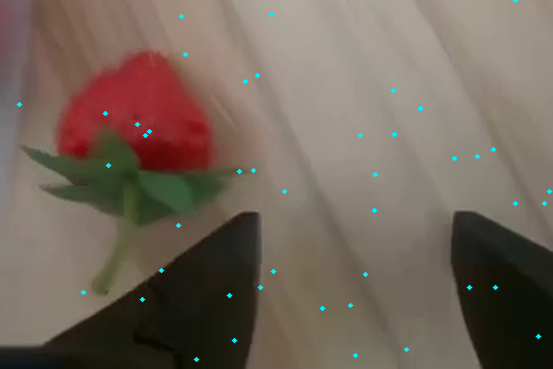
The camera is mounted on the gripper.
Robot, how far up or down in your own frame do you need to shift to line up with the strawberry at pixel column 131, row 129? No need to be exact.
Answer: Up 2 cm
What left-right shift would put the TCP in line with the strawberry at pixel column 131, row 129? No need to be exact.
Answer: Left 5 cm
